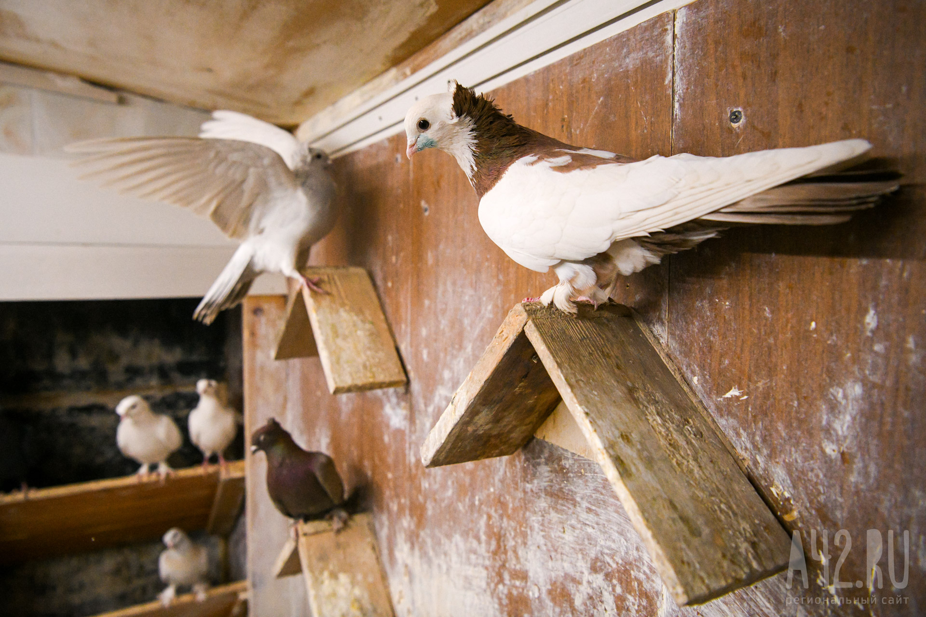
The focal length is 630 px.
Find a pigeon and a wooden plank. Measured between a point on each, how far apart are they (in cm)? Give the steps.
Pigeon: at (627, 193), depth ≈ 39.0 cm
Wooden plank: at (660, 453), depth ≈ 41.4 cm
Difference in the image plane ≈ 17.0 cm
Depth difference = 41.4 - 39.0 = 2.4 cm
Distance = √(difference in the image plane² + depth difference²) = √(17.0² + 2.4²) = 17.2 cm
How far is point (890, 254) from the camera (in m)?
0.369
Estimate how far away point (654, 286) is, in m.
0.502
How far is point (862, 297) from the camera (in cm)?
38.2
